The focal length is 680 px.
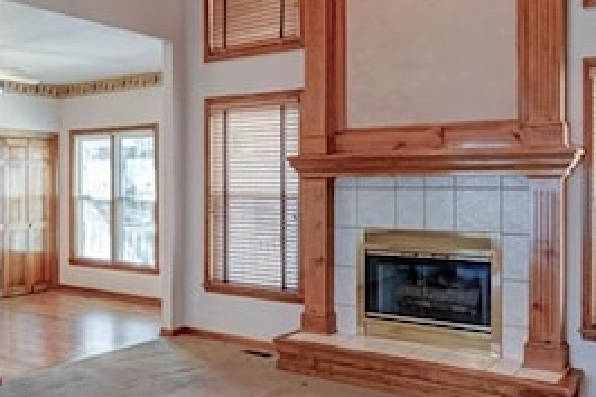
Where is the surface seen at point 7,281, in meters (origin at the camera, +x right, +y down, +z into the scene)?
(-3.81, 1.09, 8.40)

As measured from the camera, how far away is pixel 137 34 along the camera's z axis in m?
5.80

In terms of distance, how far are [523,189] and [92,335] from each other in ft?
12.9

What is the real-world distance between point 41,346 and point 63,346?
198 millimetres

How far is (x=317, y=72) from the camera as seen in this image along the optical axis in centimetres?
534

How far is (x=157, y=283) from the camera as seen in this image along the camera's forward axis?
27.1 ft

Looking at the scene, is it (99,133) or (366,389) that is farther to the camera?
(99,133)

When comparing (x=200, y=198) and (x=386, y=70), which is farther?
(x=200, y=198)

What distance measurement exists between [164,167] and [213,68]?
3.32ft

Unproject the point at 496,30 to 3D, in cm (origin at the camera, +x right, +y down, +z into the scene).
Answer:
(128, -112, 479)

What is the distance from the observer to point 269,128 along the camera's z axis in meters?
5.91

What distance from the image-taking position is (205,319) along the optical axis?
6.19 metres

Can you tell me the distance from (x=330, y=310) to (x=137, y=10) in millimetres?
2989

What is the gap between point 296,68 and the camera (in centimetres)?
573

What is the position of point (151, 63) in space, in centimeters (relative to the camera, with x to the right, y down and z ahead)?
(-173, -157, 771)

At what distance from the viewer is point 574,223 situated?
4652 millimetres

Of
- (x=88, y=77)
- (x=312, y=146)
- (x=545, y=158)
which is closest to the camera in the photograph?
(x=545, y=158)

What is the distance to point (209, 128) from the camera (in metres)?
6.15

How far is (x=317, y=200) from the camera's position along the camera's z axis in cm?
541

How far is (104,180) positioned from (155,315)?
92.6 inches

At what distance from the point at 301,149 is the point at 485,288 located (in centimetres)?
170

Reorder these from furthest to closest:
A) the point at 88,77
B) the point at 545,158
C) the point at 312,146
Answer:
the point at 88,77 > the point at 312,146 > the point at 545,158

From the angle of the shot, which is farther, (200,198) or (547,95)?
(200,198)
